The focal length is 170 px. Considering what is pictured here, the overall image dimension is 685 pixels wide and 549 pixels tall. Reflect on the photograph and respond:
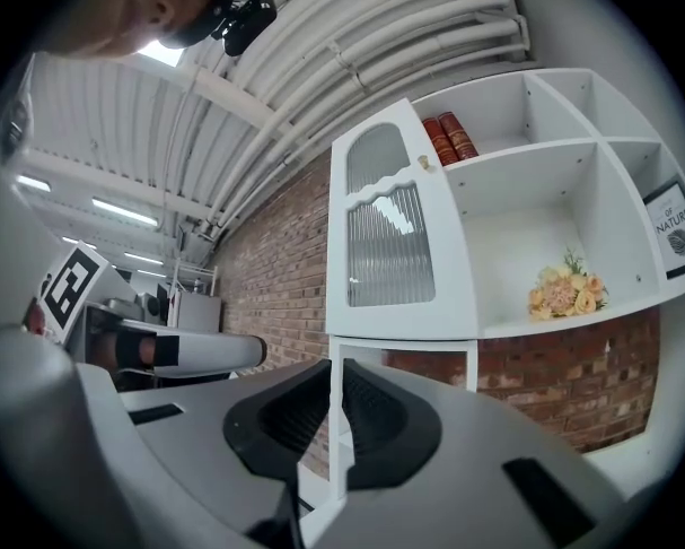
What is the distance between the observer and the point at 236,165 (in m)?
1.21

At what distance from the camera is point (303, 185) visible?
4.085 feet

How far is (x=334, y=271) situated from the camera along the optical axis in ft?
1.31

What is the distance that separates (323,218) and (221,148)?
159.8cm

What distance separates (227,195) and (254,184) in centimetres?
42.1

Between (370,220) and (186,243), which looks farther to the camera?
(186,243)

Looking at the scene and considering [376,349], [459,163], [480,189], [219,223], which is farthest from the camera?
[219,223]

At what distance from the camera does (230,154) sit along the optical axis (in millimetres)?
1439

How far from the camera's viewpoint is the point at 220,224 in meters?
2.06

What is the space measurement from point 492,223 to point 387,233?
0.36 metres

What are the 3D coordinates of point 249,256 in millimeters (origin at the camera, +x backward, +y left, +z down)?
(-1624, 953, -183)

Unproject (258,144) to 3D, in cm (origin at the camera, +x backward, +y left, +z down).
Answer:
(-102.8, 62.5, -98.6)

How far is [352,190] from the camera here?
42.1 cm

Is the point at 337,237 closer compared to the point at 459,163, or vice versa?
the point at 459,163

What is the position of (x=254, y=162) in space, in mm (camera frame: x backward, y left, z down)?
(-1438, 888, -1143)

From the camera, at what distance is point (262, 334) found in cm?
117.3

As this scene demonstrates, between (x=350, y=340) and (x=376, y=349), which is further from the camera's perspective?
(x=376, y=349)

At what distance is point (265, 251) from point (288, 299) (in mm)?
603

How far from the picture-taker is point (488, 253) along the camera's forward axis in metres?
0.40

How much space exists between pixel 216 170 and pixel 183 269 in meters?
1.52

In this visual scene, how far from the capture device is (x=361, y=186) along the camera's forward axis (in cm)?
40.2

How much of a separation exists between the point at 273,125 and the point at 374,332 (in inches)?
54.55

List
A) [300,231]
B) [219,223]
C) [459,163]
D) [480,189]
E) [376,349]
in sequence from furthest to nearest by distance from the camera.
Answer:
1. [219,223]
2. [300,231]
3. [376,349]
4. [480,189]
5. [459,163]
